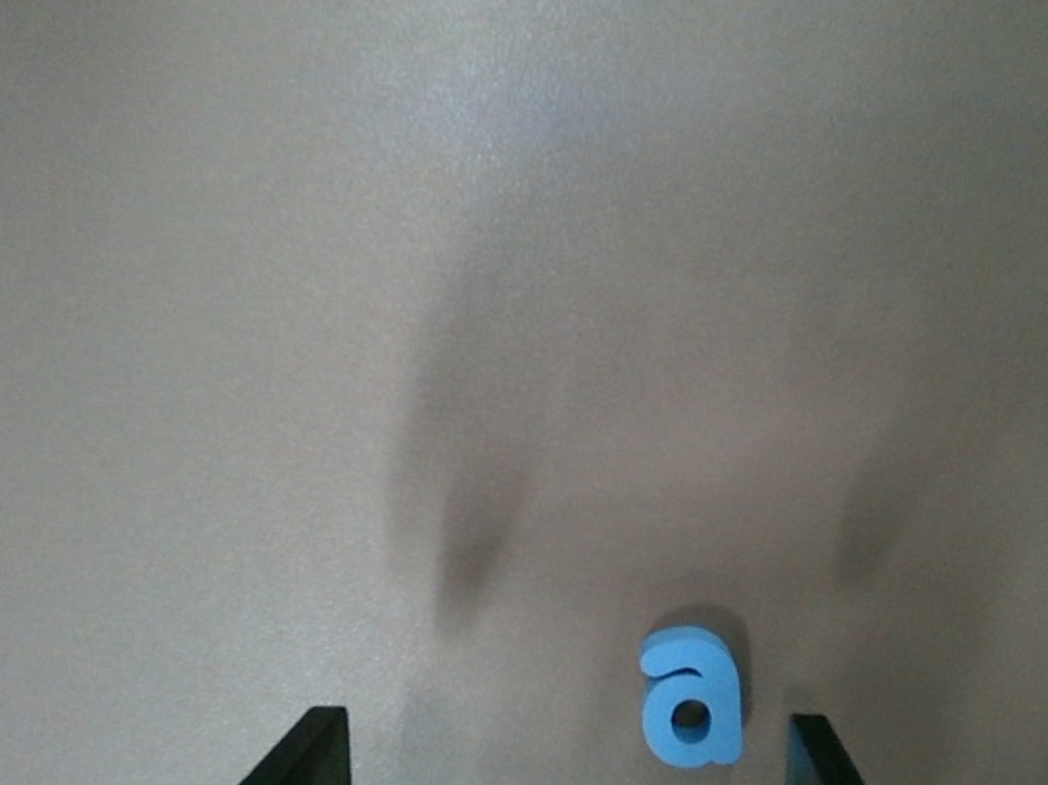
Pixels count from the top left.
What width must the gripper clear to close on the small blue letter at (690, 666)?

about 2.2 cm

Tell me the distance from the viewpoint to the small blue letter at (690, 666).

about 17.3 cm

Check the length of the small blue letter at (690, 666).

about 3.4 cm

